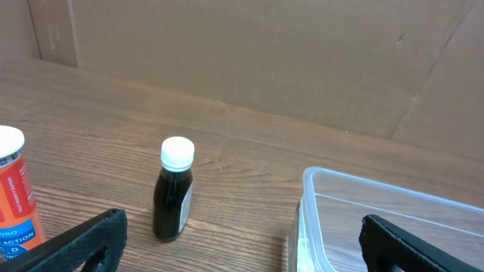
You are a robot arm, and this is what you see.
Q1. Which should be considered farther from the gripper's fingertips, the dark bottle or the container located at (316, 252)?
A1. dark bottle

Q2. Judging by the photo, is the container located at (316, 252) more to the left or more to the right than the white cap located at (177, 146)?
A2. right

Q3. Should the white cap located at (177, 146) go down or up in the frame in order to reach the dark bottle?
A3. down

